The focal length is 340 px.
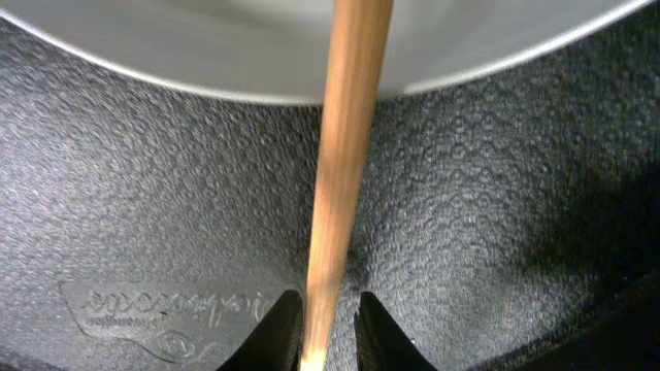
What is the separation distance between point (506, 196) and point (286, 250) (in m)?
0.061

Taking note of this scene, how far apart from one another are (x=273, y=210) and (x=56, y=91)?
63mm

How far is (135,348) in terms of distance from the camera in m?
0.125

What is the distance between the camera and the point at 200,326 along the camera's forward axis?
0.115 meters

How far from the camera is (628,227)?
8.4 cm

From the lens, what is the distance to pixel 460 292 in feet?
0.321

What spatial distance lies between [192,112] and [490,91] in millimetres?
71

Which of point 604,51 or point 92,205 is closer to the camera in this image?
point 604,51

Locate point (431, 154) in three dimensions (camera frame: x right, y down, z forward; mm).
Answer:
(26, -7, 82)

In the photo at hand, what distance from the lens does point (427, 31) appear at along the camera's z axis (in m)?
0.066

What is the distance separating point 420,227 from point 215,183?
0.187 ft

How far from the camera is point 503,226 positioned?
0.288 ft

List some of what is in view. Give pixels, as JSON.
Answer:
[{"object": "wooden chopsticks", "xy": [345, 123]}]

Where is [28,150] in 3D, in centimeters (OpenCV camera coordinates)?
(-8.4, -0.9, 9.3)

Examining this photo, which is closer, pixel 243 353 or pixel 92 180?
pixel 243 353

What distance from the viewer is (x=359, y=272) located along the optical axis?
0.323ft

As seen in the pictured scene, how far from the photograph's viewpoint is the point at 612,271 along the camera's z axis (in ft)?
0.295

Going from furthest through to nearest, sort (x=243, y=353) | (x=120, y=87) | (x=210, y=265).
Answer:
1. (x=210, y=265)
2. (x=120, y=87)
3. (x=243, y=353)
